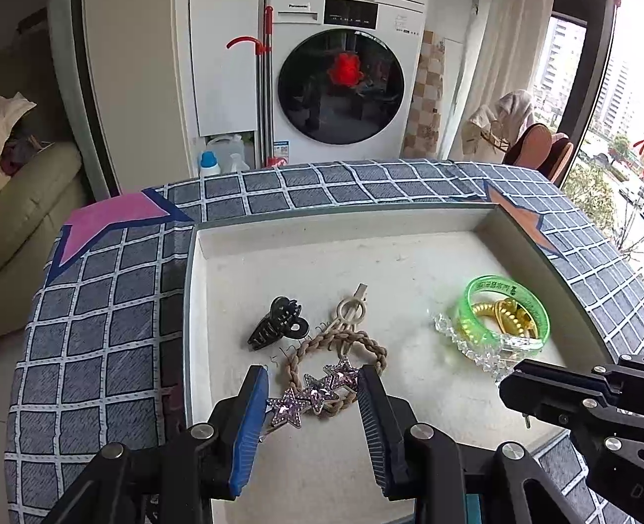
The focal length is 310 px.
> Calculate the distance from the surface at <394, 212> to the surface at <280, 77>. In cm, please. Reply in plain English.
They're about 96.5cm apart.
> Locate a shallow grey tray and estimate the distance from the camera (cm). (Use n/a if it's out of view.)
<500, 220>, 27.5cm
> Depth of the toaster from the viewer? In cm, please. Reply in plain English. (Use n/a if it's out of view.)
n/a
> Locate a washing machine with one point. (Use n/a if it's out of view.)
<338, 69>
